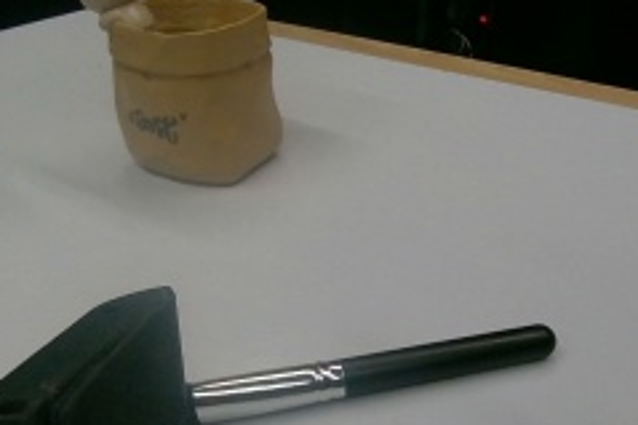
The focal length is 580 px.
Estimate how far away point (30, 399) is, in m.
0.06
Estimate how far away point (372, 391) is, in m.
0.18
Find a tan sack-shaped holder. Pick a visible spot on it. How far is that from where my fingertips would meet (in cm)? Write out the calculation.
Where the fingertips would meet: pixel (429, 325), depth: about 11.2 cm
Tan sack-shaped holder: pixel (193, 89), depth: about 26.8 cm
Forward = object depth - fingertip depth = 26.8 - 11.2 = 15.6 cm
Right of the fingertips: about -9.7 cm
Down from the fingertips: about -10.0 cm
Distance = sqrt(forward^2 + right^2 + down^2) = sqrt(15.6^2 + (-9.7)^2 + (-10.0)^2) = 20.9 cm
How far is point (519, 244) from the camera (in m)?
0.26
